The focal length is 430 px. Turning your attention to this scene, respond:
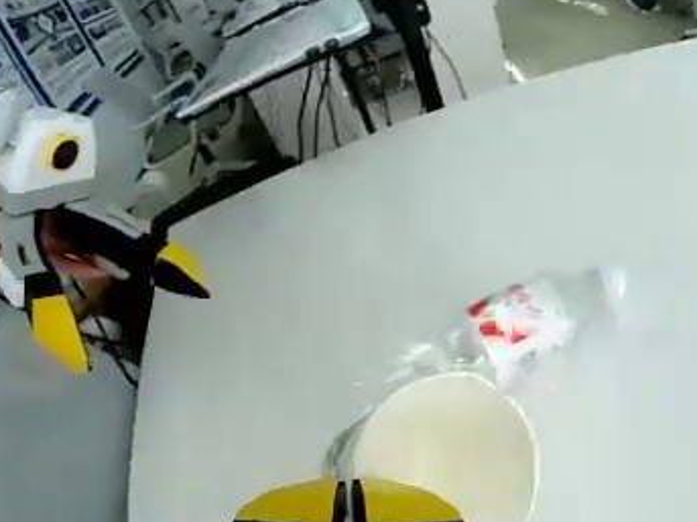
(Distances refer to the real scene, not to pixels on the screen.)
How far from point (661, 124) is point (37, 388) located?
71.2 centimetres

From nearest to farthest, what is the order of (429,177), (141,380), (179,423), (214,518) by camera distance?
(214,518), (179,423), (141,380), (429,177)

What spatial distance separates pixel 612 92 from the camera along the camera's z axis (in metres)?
0.463

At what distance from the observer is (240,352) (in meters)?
0.374

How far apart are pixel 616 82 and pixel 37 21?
2.842 meters

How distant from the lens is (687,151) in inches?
13.70

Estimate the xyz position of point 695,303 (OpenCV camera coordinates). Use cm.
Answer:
(26.5, 2.8, 24.7)

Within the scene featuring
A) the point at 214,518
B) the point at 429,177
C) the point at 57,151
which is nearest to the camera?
the point at 57,151

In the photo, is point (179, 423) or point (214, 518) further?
point (179, 423)

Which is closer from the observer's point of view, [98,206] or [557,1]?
[98,206]

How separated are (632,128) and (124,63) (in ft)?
11.093

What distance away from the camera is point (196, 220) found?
1.898ft

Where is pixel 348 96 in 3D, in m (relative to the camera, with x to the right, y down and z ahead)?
(0.003, -0.729, 1.805)

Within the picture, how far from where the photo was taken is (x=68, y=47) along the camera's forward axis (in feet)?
6.702

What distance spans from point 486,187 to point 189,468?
14.89 inches

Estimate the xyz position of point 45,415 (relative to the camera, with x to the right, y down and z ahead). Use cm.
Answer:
(-26.8, 13.3, 29.2)

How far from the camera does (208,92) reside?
520 millimetres

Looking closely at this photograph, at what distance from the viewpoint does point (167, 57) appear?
325.2 cm

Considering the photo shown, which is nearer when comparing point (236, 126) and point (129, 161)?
point (129, 161)

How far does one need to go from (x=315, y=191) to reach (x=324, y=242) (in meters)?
0.100

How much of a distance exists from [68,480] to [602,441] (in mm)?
413

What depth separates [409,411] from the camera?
13.6 centimetres

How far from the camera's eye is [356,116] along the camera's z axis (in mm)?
1862
